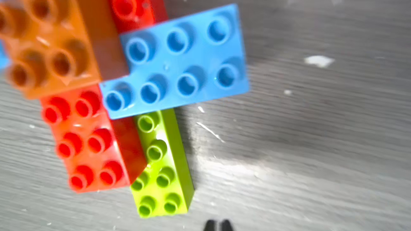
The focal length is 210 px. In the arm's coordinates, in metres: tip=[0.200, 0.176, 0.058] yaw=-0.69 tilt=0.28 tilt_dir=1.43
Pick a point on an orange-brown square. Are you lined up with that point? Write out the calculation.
Orange-brown square: pixel (54, 45)
Going straight down, the gripper lands at: (234, 171)
Gap right in the picture ~ -0.061 m
Gap up in the picture ~ 0.074 m
Picture right, in the arm's axes = (cos(yaw), sin(yaw)) = (cos(-0.69), sin(-0.69)) = (0.771, -0.637)
Picture up, in the arm's axes = (-sin(yaw), cos(yaw)) = (0.637, 0.771)
Move = gap right * picture right + gap up * picture up = -0.061 * (0.771, -0.637) + 0.074 * (0.637, 0.771) = (0.000, 0.096) m
Goal = tip + move = (0.200, 0.176) + (0.000, 0.096) = (0.200, 0.272) m
Distance to move = sqrt(0.000**2 + 0.096**2) = 0.096 m
Lined up (within 0.02 m)? 0.096 >= 0.02, so no
